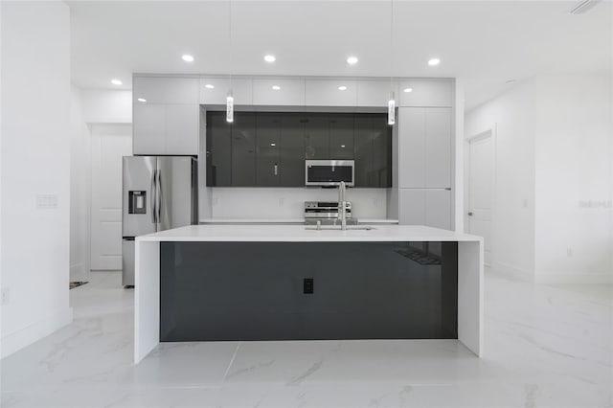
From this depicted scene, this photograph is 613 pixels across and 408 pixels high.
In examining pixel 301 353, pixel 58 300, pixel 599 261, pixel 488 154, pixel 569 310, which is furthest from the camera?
pixel 488 154

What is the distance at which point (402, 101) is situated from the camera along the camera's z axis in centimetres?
436

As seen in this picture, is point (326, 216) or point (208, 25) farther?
point (326, 216)

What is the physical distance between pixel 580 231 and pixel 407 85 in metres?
2.95

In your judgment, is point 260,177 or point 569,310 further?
point 260,177

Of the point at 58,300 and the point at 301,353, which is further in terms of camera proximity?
the point at 58,300

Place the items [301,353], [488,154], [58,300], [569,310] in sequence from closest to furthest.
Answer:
[301,353] < [58,300] < [569,310] < [488,154]

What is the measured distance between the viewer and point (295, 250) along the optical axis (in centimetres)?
245

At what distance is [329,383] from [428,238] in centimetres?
104

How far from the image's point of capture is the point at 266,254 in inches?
96.2

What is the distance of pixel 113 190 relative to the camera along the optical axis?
4910 millimetres

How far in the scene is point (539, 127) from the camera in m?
4.33

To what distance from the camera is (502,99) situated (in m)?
5.04

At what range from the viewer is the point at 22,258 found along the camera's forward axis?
235cm

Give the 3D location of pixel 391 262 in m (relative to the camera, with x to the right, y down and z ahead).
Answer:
(0.63, 0.44, 2.47)

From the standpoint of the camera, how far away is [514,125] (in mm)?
4738

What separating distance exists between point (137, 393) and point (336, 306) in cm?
134

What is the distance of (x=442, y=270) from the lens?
8.10 feet

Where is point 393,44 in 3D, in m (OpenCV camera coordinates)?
(0.91, -1.68, 3.50)

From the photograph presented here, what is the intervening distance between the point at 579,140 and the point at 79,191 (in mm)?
6874

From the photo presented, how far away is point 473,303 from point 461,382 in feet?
1.83

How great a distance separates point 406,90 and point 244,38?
2191 mm

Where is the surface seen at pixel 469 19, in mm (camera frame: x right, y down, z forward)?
(1490, -1682, 3035)
